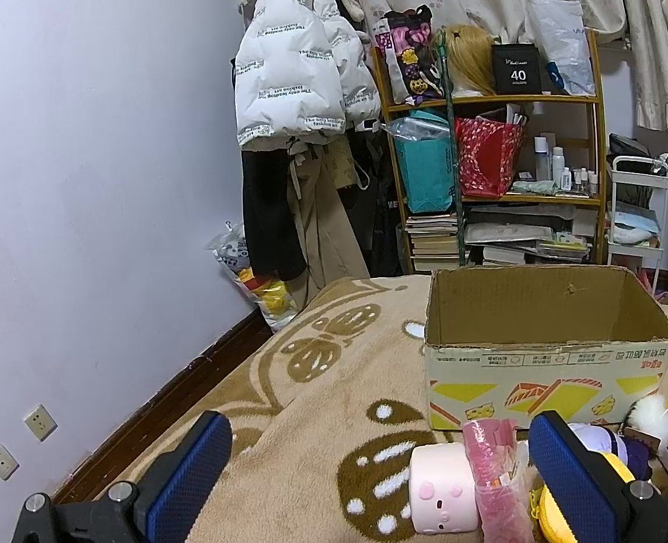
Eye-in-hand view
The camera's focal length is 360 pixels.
Q: Find a pink cylinder plush and give the pixel.
A: x=440, y=489
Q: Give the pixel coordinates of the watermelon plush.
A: Watermelon plush not found
Q: Of the spot at pixel x=223, y=440 and the spot at pixel x=256, y=27, which has the smaller depth?
A: The spot at pixel x=223, y=440
Q: Locate a pink plastic-wrapped packet with one point.
A: x=498, y=498
Q: Can you tell how far the wooden shelf @ x=535, y=199 is from the camera? A rough figure will do.
A: 97 cm
Q: From where the camera stands, is the white jacket or the spot at pixel x=406, y=73 closer?
A: The white jacket
Q: What is the distance between the camera and the spot at pixel x=213, y=186? A rough figure will do.
A: 126 cm
